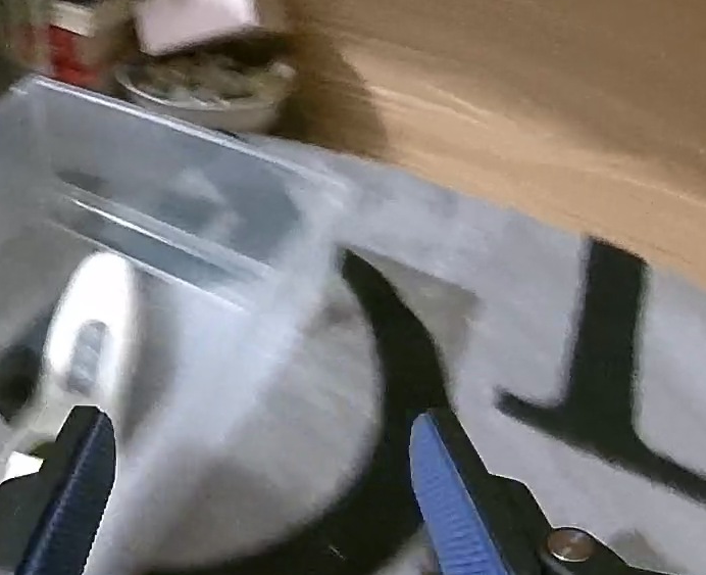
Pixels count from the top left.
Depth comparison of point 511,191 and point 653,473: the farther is point 511,191.
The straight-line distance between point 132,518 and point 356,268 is 16.6 centimetres.
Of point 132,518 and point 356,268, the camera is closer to point 132,518.
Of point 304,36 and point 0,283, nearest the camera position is point 0,283.
